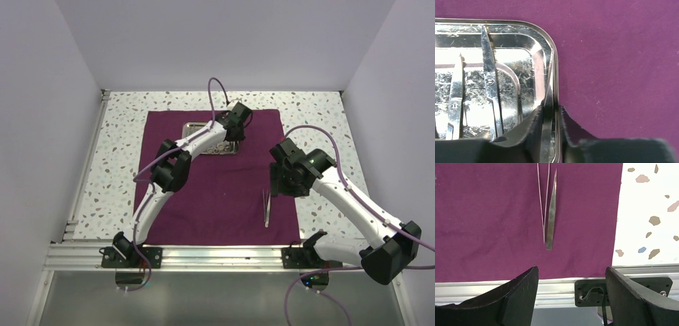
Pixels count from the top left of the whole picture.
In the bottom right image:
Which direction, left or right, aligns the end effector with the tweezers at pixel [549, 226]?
Left, judging by the image.

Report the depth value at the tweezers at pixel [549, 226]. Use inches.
Looks like 10.6 inches.

